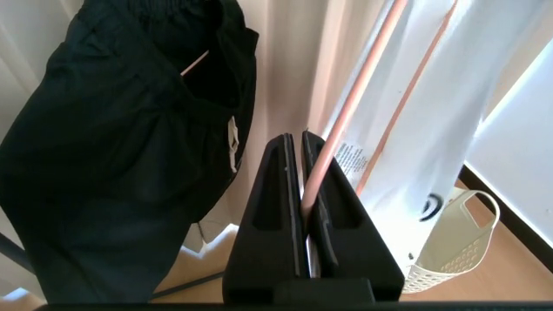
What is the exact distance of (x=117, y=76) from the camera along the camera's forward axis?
10.77 inches

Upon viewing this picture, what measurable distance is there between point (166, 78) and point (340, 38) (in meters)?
0.497

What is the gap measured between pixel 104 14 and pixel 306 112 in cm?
63.5

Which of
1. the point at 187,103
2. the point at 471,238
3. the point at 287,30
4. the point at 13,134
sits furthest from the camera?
the point at 471,238

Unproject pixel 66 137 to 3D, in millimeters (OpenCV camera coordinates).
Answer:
(-191, -17, 252)

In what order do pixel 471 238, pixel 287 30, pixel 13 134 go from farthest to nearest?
pixel 471 238 > pixel 287 30 > pixel 13 134

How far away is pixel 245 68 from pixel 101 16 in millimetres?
249

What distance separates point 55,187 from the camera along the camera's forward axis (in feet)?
0.862

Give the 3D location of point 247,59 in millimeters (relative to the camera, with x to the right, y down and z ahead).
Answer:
(-51, -168, 492)

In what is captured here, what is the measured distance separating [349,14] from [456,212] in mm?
868

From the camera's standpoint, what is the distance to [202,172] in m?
0.430

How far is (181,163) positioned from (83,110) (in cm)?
14.0

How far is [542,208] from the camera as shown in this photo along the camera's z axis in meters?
1.136

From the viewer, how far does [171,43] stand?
0.397m

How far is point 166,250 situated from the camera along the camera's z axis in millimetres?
441

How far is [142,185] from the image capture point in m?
0.332

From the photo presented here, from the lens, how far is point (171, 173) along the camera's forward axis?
0.364 metres

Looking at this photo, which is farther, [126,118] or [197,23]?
[197,23]

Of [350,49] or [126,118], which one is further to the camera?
[350,49]

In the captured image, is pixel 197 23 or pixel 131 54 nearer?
pixel 131 54

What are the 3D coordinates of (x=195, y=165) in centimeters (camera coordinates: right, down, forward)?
(-11.6, 1.5, 40.0)

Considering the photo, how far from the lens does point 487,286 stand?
113.4 centimetres
